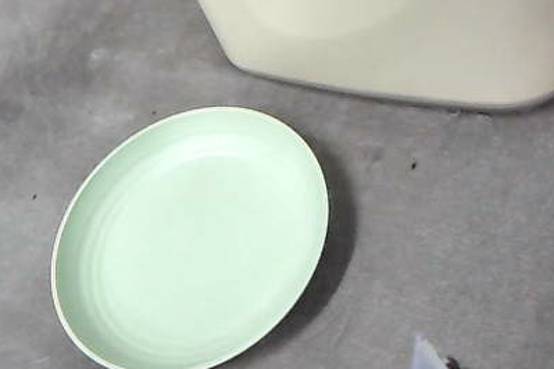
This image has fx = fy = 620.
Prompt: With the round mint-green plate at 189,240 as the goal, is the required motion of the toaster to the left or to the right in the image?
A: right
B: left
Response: B

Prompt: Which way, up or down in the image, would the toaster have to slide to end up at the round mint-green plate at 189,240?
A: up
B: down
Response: B

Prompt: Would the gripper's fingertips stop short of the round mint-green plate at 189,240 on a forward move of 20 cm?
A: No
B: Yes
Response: B

